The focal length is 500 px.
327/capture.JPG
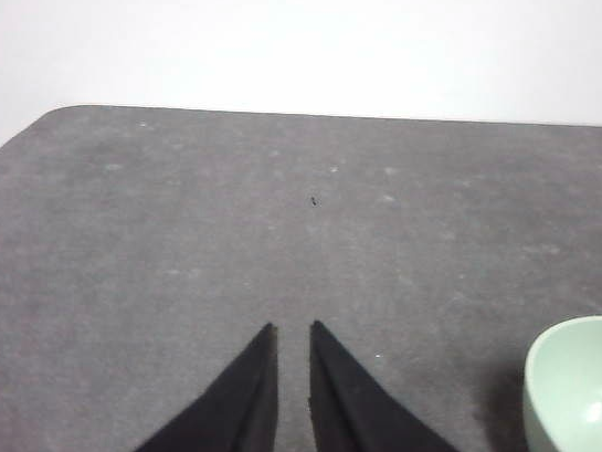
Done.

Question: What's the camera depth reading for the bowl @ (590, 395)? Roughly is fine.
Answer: 27 centimetres

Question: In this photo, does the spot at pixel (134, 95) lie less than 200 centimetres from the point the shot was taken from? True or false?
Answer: True

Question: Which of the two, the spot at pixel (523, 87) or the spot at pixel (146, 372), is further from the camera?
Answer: The spot at pixel (523, 87)

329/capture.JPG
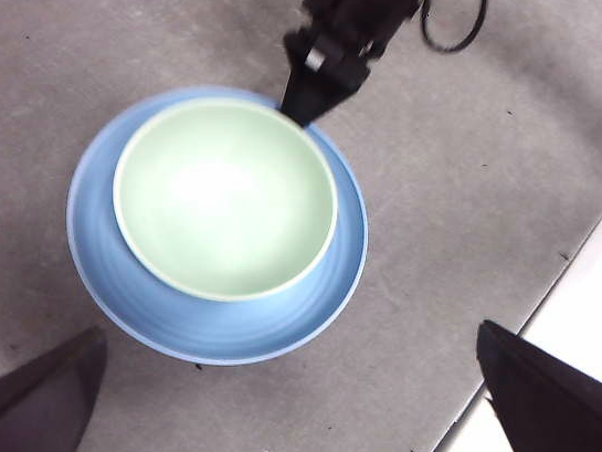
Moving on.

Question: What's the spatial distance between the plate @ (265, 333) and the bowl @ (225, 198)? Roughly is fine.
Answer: 10 centimetres

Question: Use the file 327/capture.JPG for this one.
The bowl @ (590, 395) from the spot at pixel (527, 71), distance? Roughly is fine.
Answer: 56 centimetres

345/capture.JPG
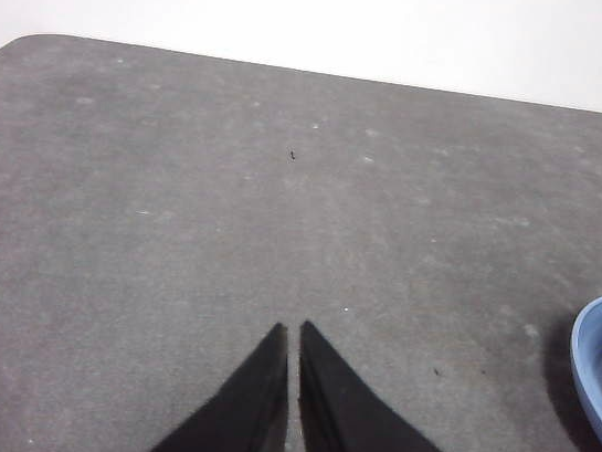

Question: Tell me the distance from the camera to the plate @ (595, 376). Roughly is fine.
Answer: 30 centimetres

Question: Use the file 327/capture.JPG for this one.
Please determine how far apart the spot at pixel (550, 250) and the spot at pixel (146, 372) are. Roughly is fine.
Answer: 34 centimetres

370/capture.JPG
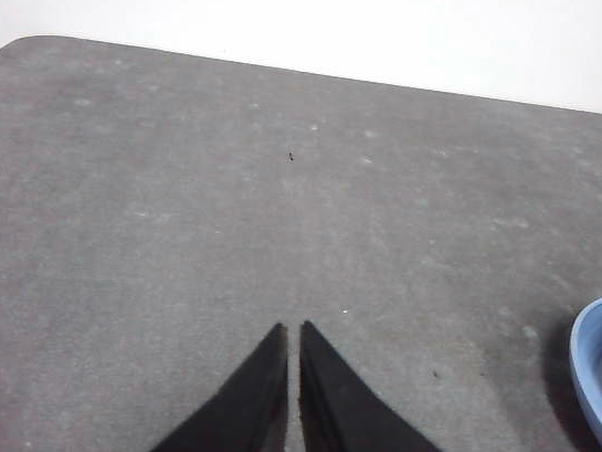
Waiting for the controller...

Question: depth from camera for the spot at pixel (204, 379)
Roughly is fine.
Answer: 25 centimetres

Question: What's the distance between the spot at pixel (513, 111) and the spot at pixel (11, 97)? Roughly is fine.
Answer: 63 centimetres

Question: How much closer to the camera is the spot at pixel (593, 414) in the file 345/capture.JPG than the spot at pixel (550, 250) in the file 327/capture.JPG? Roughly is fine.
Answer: 18 centimetres

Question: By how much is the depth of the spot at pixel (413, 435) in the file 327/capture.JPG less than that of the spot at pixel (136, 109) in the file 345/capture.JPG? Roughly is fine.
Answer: 43 centimetres

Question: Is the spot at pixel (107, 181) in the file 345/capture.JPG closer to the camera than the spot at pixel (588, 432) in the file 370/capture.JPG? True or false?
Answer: False

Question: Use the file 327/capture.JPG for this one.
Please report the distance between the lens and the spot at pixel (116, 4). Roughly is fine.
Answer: 64 centimetres

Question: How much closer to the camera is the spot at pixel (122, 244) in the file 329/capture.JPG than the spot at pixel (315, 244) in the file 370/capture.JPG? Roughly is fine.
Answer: 6 centimetres

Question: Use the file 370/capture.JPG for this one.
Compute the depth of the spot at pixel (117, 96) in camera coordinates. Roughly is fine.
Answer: 53 centimetres

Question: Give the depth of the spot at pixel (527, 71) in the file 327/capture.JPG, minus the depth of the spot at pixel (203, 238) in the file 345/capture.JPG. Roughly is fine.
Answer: 36 centimetres

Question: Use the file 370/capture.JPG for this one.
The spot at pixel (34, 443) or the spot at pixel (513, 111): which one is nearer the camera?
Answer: The spot at pixel (34, 443)

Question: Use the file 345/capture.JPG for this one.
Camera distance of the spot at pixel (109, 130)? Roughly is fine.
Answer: 46 centimetres

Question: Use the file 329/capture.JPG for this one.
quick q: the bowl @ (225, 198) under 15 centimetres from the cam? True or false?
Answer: False

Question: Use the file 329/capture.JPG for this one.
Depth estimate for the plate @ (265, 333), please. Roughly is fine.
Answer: 32 centimetres

